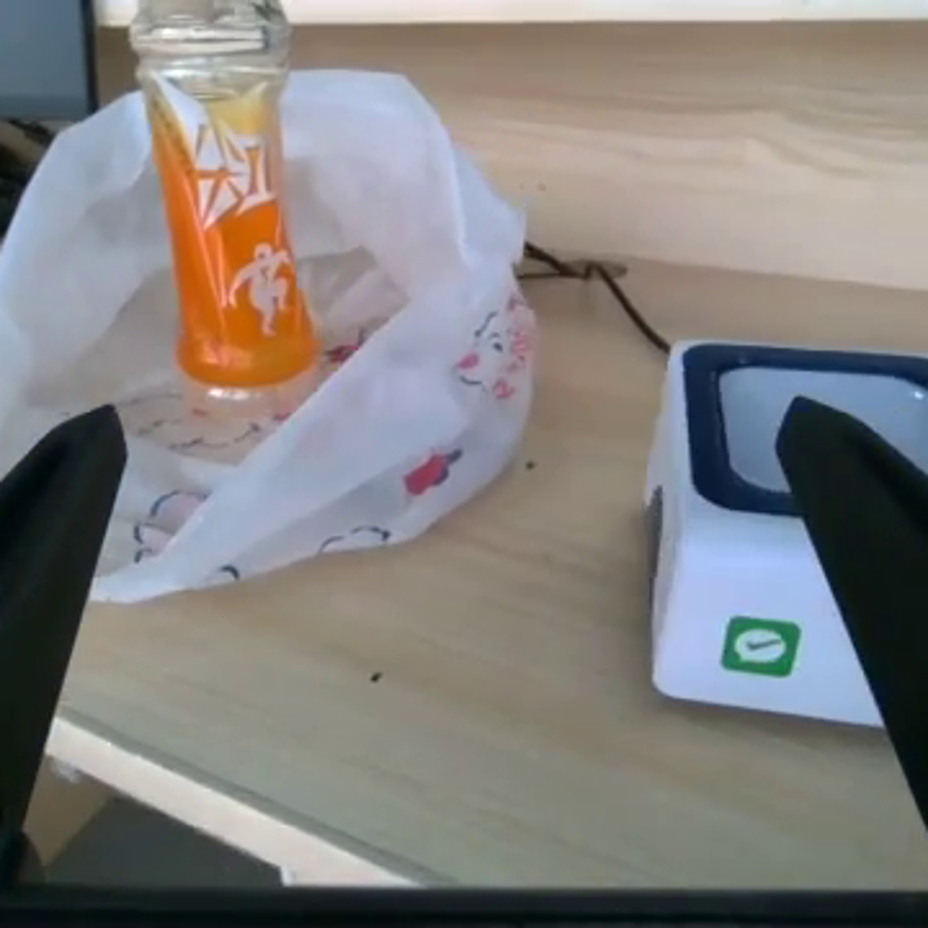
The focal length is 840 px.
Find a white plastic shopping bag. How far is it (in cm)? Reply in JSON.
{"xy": [248, 493], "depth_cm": 28.8}
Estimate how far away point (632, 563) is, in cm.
30.9
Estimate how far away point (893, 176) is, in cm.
51.7
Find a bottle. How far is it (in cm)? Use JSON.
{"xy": [212, 42], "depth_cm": 33.7}
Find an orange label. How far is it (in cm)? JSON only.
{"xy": [248, 346], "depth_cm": 39.9}
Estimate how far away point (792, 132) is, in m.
0.530
